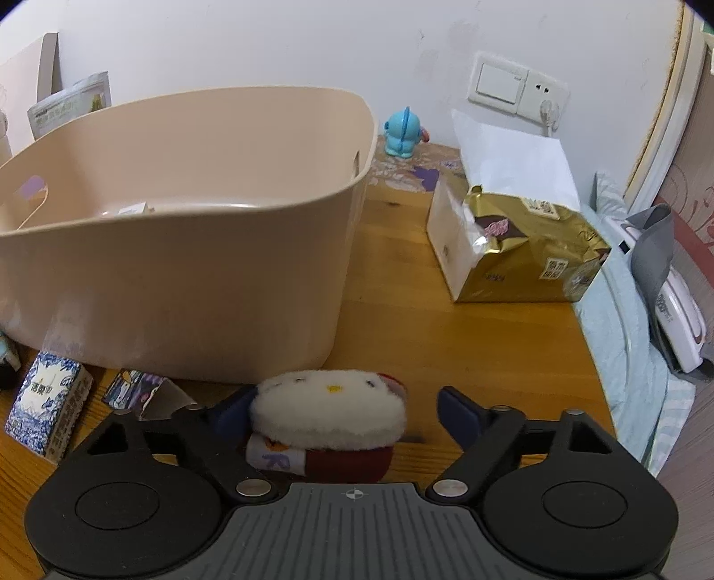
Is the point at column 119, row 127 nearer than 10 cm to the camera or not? no
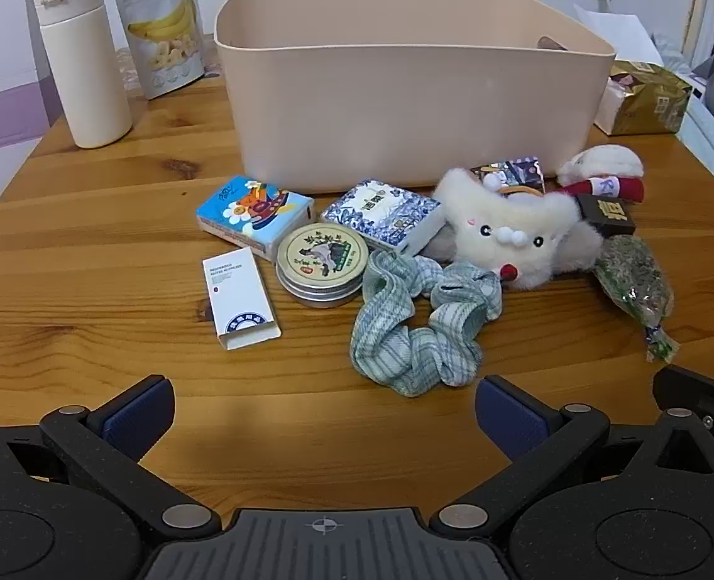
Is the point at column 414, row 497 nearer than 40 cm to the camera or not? yes
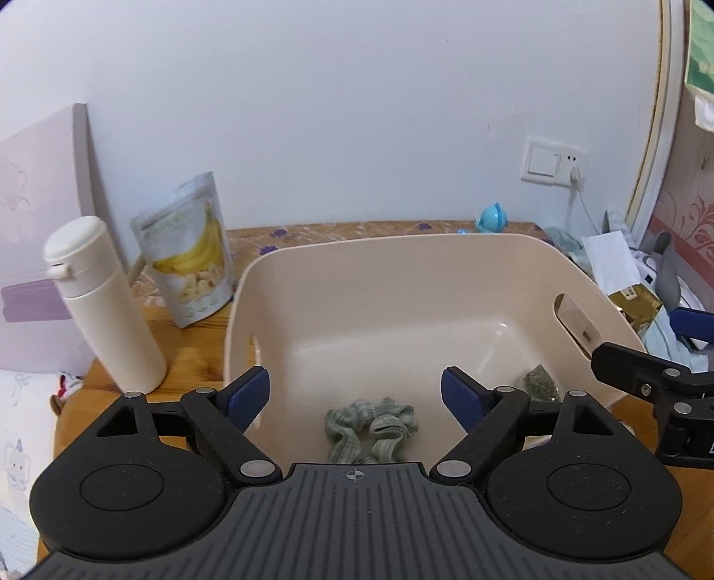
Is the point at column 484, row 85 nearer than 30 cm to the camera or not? no
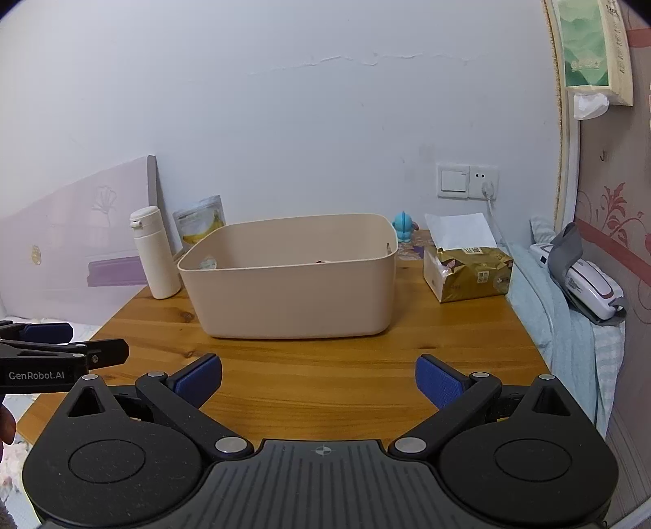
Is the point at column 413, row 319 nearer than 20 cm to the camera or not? no
